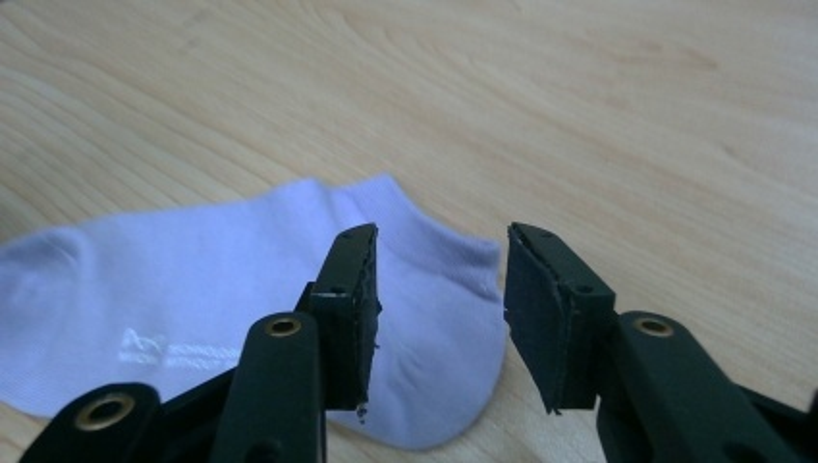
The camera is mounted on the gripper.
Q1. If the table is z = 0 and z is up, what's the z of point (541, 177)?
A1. Its height is 0.0 centimetres.

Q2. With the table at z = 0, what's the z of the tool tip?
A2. The drop is 3.3 centimetres.

